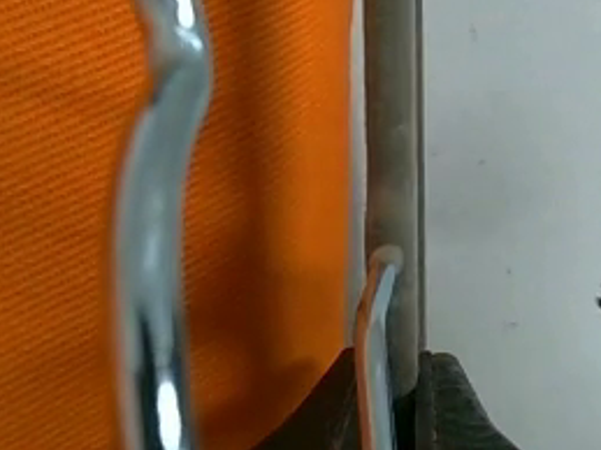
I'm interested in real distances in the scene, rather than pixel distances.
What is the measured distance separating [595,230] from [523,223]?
35 millimetres

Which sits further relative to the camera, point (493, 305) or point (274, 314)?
point (493, 305)

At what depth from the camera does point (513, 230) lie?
0.229 m

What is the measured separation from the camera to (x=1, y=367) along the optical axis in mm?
126

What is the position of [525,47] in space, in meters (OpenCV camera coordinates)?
(0.057, -0.045, 0.227)

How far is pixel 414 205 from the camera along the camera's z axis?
120mm

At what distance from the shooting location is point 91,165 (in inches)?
5.11

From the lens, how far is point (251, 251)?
0.471 ft

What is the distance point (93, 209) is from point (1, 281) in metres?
0.015

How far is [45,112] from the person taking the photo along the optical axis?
126mm

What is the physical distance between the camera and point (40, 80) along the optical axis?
0.410 ft

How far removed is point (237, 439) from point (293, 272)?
2.8 cm

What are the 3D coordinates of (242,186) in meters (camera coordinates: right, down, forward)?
(-0.008, -0.006, 0.142)

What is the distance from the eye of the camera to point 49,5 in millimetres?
125

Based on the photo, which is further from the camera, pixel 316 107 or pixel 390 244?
pixel 316 107

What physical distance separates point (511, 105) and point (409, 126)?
0.115 meters

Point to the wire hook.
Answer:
[156, 281]
